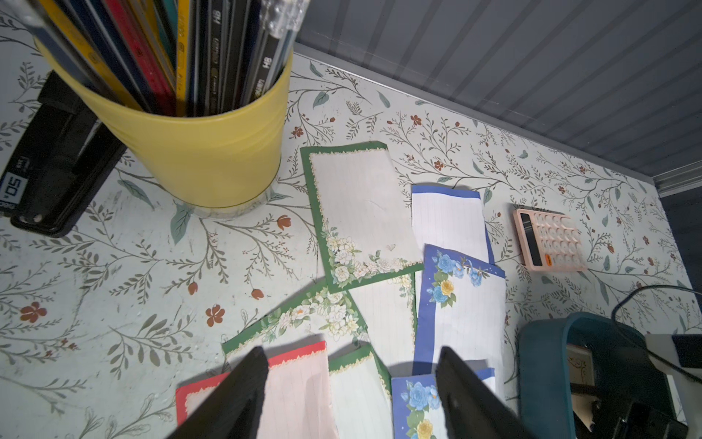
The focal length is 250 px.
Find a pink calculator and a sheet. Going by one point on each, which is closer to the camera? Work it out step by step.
Pink calculator: at (549, 235), depth: about 37.5 cm
Sheet: at (369, 250), depth: about 29.1 cm
Depths: 29.1 < 37.5
Closer to the camera: sheet
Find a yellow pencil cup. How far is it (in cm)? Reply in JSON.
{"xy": [213, 157], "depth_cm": 14.2}
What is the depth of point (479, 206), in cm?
34.6
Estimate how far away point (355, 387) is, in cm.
23.8
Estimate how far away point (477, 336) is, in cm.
29.5
